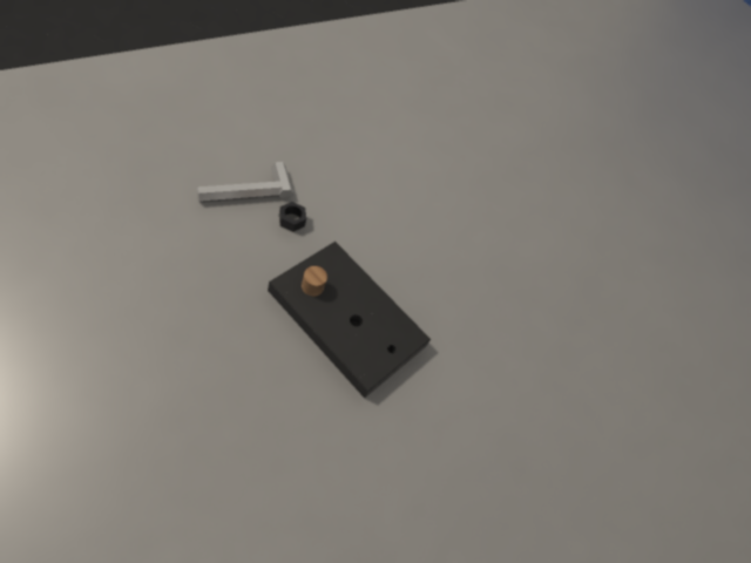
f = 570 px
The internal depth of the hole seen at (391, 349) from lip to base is 0.005 m.
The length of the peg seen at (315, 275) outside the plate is 0.009 m.
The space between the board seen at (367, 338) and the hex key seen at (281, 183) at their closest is 0.038 m.
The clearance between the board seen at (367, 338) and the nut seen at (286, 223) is 0.019 m.
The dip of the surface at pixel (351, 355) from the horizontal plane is 0°.
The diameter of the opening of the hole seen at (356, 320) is 0.006 m.
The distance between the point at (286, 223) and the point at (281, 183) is 0.024 m.
